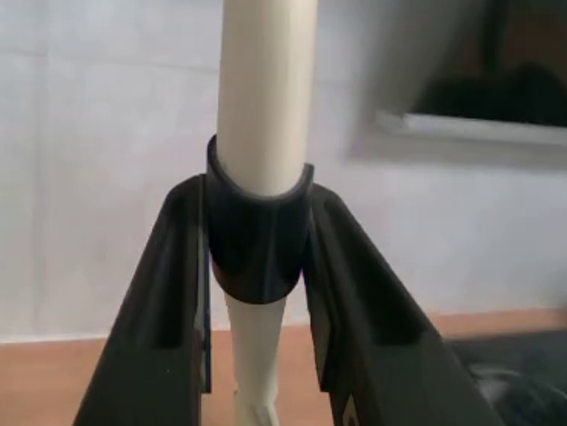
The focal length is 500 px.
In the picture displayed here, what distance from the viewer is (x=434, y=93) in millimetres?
716

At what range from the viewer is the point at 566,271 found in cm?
104.3

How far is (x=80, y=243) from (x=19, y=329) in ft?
0.543

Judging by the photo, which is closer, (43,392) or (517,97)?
(43,392)

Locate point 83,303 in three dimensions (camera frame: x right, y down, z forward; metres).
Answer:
(-0.298, 0.135, 0.709)

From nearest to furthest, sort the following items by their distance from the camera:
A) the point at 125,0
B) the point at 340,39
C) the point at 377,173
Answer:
the point at 125,0, the point at 340,39, the point at 377,173

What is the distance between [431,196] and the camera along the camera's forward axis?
35.18 inches

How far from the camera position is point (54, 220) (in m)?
0.630

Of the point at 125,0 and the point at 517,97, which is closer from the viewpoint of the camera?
the point at 125,0

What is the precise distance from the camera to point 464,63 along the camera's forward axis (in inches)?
27.25

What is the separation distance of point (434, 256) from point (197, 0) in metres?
0.623

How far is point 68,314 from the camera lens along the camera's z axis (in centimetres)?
70.9

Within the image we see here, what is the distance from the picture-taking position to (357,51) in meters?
0.697

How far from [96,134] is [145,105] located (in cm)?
7.2

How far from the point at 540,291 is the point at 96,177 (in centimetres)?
87.2

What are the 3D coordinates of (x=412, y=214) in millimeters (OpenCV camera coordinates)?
(221, 2, 898)

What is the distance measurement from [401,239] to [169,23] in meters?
0.548

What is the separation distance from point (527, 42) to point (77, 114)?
59.9 cm

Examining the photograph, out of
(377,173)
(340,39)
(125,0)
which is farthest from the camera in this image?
(377,173)

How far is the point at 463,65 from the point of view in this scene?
2.272 feet

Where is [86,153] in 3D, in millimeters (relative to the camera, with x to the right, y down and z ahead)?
(-250, -77, 608)

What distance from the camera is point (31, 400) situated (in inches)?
22.39

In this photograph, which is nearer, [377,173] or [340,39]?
[340,39]
